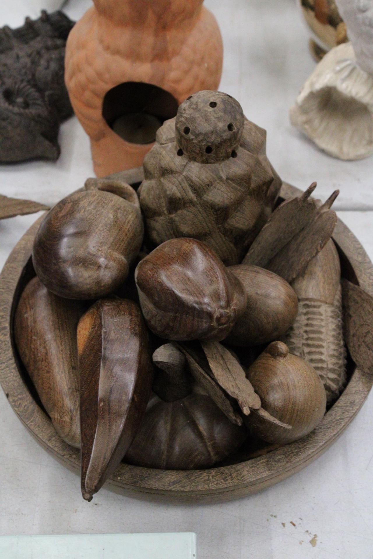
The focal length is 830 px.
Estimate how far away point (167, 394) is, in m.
0.649
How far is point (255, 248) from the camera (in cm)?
69.3
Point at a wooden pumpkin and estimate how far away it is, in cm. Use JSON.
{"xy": [184, 435], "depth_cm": 64.0}
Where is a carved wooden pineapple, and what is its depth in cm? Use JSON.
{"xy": [208, 176], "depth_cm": 64.2}
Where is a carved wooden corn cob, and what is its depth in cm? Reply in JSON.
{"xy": [321, 320], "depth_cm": 67.7}
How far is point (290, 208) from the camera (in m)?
0.676
